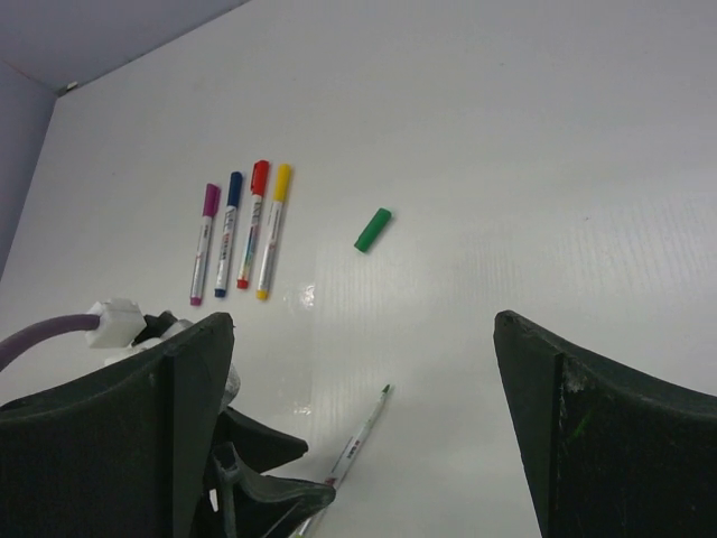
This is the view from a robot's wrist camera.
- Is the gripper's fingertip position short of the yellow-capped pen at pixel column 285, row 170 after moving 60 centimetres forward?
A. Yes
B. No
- B. No
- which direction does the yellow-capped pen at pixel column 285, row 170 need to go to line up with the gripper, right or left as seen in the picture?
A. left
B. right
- B. right
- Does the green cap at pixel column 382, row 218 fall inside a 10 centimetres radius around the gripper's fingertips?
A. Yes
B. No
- B. No
